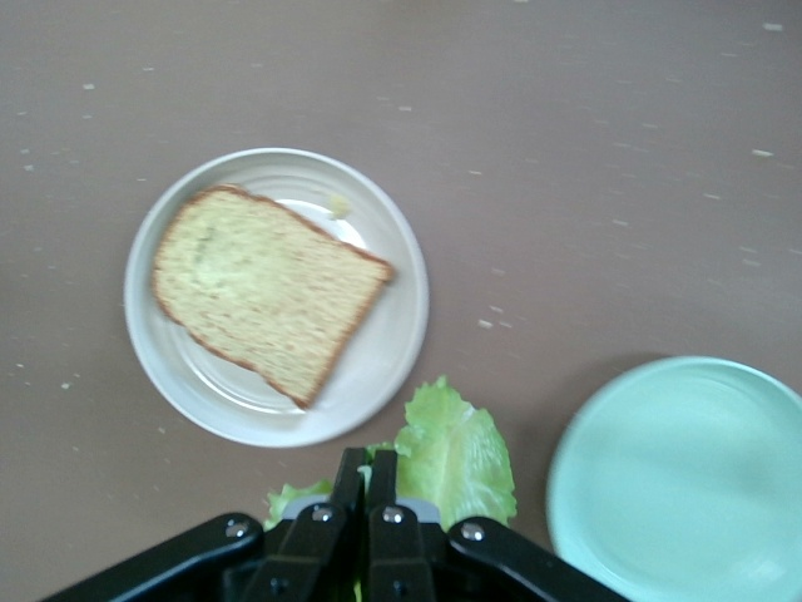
Along the viewing direction, how far away is the plate @ (221, 395)? No need to be exact. Reply in plain English. -> Maybe 33 cm.
For my lab report, what is the width of the bread? No need to be exact. Reply in plain English. -> 14 cm wide.
how wide would u say the plate @ (221, 395) is
No need to be exact. Reply in plain English. -> My estimate is 20 cm.
